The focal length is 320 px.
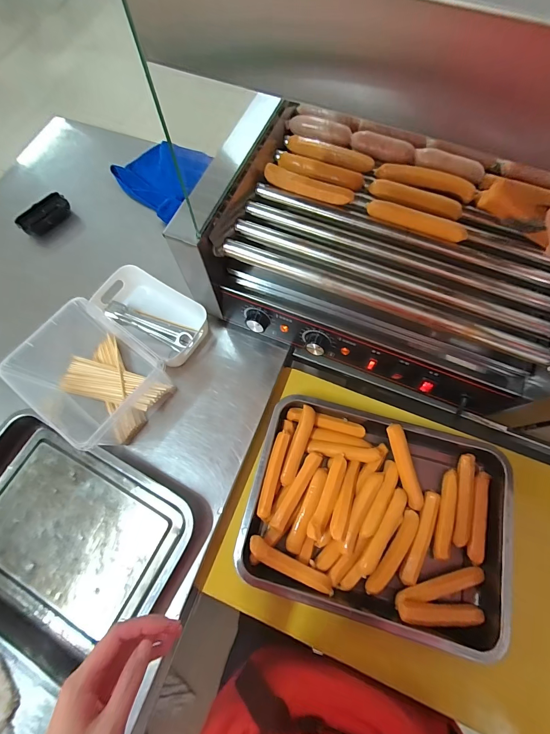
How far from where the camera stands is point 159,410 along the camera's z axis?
57.7 centimetres

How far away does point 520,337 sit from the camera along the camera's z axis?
1.347 feet

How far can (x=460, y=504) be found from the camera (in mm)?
527

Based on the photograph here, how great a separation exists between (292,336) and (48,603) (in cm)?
56.9

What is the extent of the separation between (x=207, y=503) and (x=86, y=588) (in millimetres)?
209

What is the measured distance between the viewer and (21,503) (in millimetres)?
517

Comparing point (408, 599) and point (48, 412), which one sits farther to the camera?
point (48, 412)

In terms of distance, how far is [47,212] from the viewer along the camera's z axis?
73.0 cm

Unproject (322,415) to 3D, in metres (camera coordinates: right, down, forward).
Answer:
(0.085, 0.087, 0.572)

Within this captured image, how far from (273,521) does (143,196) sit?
2.460 feet

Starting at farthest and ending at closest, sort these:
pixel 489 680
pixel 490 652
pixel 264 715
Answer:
pixel 489 680 > pixel 490 652 > pixel 264 715

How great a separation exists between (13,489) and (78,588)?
19.8 cm

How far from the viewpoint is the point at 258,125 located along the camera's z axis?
1.603 ft

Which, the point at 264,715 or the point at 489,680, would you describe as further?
the point at 489,680

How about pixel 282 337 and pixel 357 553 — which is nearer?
pixel 357 553

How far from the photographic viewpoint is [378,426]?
56.9 cm

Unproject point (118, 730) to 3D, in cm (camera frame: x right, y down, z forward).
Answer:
(-11.2, 25.9, 22.5)

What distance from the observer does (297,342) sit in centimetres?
62.7

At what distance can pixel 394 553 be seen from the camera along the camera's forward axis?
507 millimetres

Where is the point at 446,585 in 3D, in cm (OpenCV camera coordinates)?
(26.9, 34.3, 49.6)

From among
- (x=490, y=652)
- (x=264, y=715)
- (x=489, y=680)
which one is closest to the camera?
(x=264, y=715)

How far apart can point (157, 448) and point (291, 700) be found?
0.384 meters

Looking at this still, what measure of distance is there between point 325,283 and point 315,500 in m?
0.342
